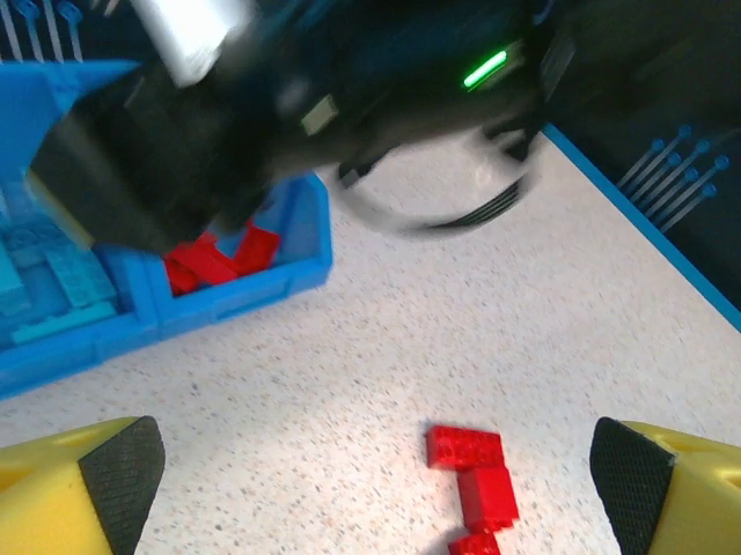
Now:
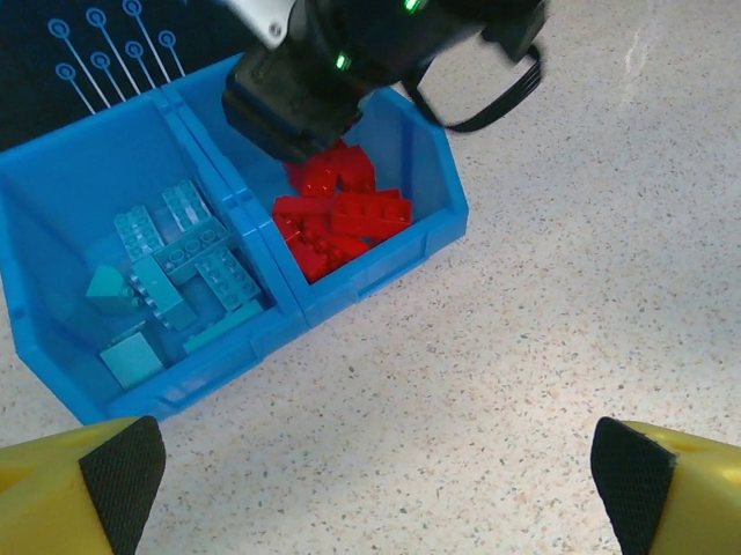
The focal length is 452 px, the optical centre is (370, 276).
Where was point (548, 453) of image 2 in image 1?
[357, 485]
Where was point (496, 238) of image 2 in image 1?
[350, 293]
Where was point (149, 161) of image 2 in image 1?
[18, 131]
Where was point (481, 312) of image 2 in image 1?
[325, 354]
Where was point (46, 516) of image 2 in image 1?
on the gripper
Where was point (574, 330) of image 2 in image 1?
[398, 383]
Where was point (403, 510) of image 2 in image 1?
[218, 527]
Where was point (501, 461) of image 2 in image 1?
[317, 488]
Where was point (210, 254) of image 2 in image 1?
[65, 244]
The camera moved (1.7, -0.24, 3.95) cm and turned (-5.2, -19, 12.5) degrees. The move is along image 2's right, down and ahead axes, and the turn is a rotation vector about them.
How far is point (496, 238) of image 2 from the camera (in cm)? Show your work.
Match in image 1: (350, 293)
Lens distortion: small
Without the rotation = (350, 293) rotated by (5.2, 19, -12.5) degrees = (502, 239)
Parallax in x = 502 − 496 = 6 px, too small to triangulate
Depth by eye ≈ 40.6 cm
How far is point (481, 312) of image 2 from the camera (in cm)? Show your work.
Match in image 1: (325, 354)
Lens distortion: small
Without the rotation = (325, 354) rotated by (5.2, 19, -12.5) degrees = (490, 305)
Parallax in x = 490 − 481 = 9 px, too small to triangulate
Depth by eye ≈ 36.5 cm
